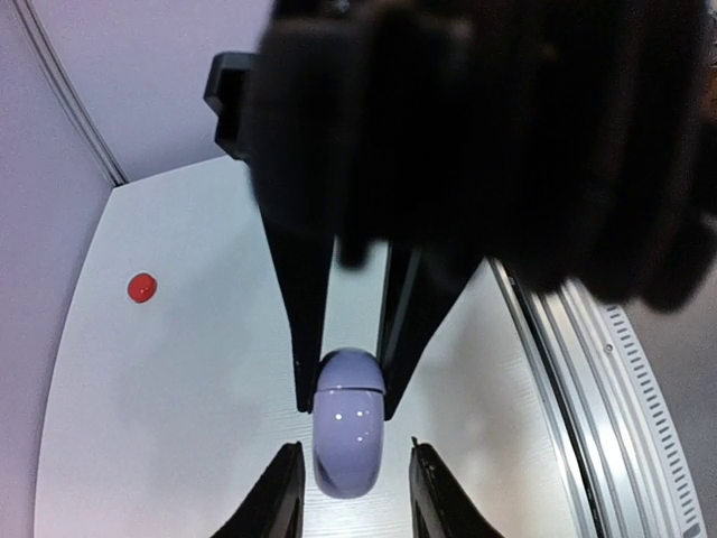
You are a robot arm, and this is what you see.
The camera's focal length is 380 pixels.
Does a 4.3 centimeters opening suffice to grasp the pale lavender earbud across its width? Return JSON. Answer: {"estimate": true}
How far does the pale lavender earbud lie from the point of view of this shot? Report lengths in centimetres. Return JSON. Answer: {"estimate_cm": 9.8}
